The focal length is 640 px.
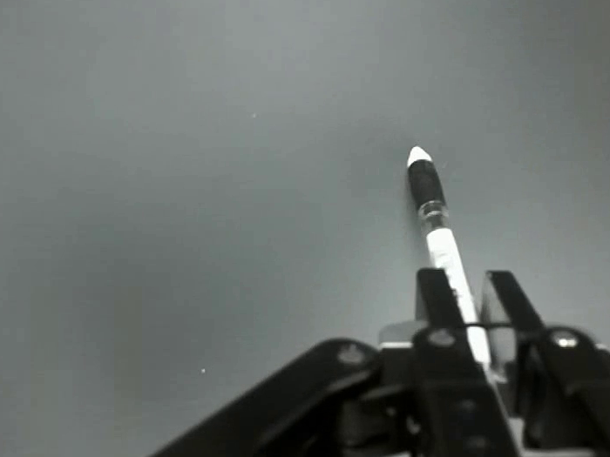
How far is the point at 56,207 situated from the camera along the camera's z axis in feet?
0.933

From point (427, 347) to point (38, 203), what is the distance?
21.5 cm

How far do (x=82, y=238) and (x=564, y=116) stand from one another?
0.217 metres

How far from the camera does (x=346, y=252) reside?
0.931 feet

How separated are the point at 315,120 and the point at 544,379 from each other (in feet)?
0.596

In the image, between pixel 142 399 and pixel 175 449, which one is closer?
pixel 175 449

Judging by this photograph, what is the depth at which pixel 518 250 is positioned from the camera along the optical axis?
0.922 ft

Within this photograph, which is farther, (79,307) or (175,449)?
(79,307)

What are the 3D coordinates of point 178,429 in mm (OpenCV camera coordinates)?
(-57, 92, 294)

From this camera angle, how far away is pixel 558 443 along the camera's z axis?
0.366ft

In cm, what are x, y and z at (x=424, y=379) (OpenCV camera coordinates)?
(2.1, 2.6, 10.9)

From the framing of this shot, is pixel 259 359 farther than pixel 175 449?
Yes

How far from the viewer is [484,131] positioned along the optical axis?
0.277m

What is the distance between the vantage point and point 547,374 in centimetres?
11.6

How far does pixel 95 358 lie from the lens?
11.46 inches

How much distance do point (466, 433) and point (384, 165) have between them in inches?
7.79

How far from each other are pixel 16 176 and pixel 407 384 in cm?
22.3

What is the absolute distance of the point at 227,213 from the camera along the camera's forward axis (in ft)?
0.929

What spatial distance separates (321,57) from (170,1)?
67 millimetres

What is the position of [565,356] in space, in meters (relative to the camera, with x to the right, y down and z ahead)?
(0.049, 0.024, 0.118)

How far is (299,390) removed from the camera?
109mm
